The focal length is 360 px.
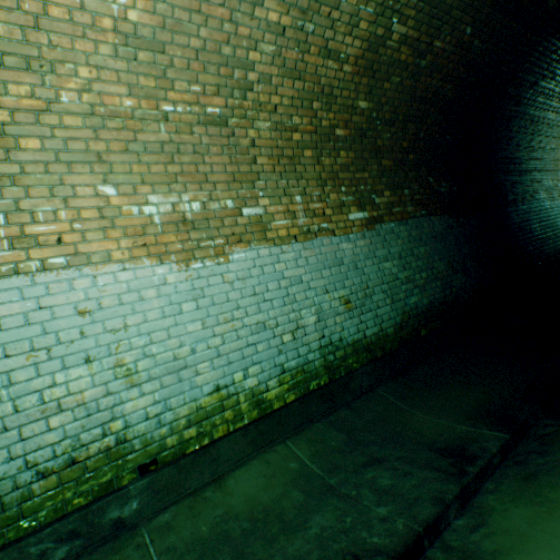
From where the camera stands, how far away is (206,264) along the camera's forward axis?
3.39 metres

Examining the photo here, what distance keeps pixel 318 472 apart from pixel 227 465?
2.45ft

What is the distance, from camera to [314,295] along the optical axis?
404 cm

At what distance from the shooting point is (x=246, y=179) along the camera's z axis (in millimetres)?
3786

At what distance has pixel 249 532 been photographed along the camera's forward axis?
2.45 meters

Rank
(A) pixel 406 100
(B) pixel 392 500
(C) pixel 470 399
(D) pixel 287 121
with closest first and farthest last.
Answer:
(B) pixel 392 500 < (C) pixel 470 399 < (D) pixel 287 121 < (A) pixel 406 100

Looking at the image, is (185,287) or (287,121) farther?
(287,121)

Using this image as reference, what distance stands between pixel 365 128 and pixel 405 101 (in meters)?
0.93

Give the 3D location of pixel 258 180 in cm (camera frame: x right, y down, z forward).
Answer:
(-23, -110, 388)

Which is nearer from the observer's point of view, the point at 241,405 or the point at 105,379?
the point at 105,379

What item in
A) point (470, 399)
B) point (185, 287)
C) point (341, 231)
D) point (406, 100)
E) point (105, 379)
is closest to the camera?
point (105, 379)

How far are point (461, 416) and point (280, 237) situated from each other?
2.51 meters

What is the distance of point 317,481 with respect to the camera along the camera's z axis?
283 centimetres

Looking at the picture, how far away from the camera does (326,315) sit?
4073 mm

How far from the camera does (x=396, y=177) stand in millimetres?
5336

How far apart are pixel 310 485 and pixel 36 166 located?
3210 mm

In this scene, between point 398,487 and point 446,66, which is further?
point 446,66

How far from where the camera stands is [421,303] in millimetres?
5083

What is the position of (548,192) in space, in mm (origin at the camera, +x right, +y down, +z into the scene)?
(6919, -2279, 8986)

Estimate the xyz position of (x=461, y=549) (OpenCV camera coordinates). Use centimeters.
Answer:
(105, 155, 211)

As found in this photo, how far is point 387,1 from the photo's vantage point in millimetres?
3972

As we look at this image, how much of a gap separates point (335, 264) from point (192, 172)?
1.97 metres

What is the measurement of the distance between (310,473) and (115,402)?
63.7 inches
